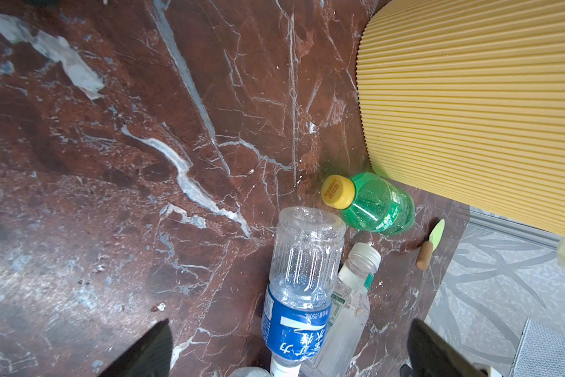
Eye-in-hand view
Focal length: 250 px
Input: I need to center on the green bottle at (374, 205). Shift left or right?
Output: Should be right.
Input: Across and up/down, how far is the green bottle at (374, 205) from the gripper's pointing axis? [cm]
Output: Move the gripper 9.2 centimeters to the right and 4.5 centimeters down.
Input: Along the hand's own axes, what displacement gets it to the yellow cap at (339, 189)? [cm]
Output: The TCP reaches the yellow cap at (339, 189) after a tool-frame translation of 5.1 centimeters to the right, 2.1 centimeters down and 15.6 centimeters forward.
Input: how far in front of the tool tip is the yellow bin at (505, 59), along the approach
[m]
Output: About 0.139 meters.
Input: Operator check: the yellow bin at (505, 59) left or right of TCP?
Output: The answer is right.
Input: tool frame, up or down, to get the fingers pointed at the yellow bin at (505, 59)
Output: To aim directly at the yellow bin at (505, 59), the end effector must shift, in its own frame, up.
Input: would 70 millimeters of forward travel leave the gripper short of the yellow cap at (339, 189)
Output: yes
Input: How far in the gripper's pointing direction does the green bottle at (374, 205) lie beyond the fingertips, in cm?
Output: About 16.8 centimeters.
